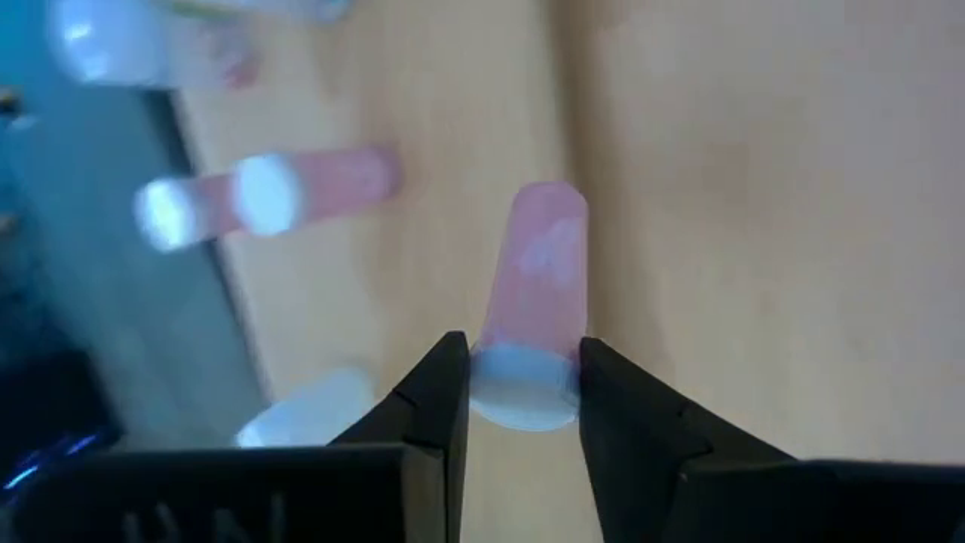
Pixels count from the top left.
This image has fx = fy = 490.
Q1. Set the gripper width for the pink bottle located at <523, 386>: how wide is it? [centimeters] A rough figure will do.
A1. 2 cm

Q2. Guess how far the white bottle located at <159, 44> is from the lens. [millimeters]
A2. 186 mm

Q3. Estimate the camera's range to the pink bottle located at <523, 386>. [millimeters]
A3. 95 mm

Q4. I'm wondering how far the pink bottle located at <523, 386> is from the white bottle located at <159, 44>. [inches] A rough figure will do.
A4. 8 in

